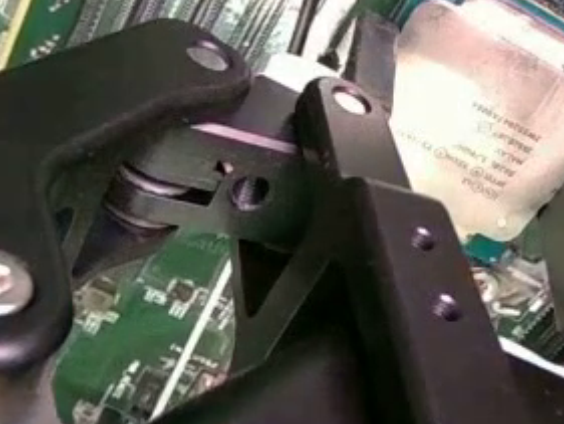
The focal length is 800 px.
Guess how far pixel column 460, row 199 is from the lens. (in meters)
About 0.160 m from the camera.
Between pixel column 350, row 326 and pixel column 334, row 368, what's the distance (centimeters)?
Straight line: 0.8 cm.
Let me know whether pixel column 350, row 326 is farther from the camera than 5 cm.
yes
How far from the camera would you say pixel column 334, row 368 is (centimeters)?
7.7 cm.
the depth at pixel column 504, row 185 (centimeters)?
It's 15.7 cm away.
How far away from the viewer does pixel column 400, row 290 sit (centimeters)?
Around 7.8 cm.
